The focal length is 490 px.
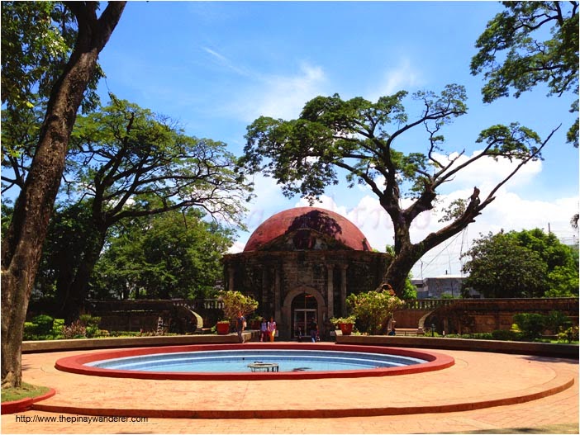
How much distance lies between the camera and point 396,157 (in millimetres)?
27828

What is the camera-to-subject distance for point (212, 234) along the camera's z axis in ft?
133

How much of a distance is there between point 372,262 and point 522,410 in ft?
64.7

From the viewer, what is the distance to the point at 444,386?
9555mm

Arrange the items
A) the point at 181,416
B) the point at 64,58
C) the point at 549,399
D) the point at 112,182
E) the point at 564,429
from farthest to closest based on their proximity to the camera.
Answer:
the point at 112,182, the point at 64,58, the point at 549,399, the point at 181,416, the point at 564,429

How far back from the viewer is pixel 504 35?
19.3m

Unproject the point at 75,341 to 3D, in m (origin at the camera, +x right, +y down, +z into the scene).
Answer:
(-7.88, 4.56, 18.14)

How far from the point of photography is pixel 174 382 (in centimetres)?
999

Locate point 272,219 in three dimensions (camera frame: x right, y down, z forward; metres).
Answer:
(-1.08, 0.15, 30.09)

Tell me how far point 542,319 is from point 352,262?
10840 mm

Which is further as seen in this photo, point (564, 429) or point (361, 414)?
point (361, 414)

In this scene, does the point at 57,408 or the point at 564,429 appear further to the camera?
the point at 57,408

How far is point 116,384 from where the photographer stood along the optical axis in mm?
9906

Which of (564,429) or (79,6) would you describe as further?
(79,6)

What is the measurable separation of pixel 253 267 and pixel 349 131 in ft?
30.0

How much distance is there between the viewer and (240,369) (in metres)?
14.8

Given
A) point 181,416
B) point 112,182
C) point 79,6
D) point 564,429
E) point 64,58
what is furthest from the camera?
point 112,182

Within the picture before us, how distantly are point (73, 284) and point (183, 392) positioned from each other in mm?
19464

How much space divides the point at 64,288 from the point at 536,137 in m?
26.4

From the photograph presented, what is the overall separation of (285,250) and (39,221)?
17480 millimetres

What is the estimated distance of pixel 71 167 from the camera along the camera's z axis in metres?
27.4

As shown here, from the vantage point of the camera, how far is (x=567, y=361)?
13.9 meters

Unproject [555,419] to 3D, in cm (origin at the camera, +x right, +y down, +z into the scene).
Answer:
(378, 288, 703)
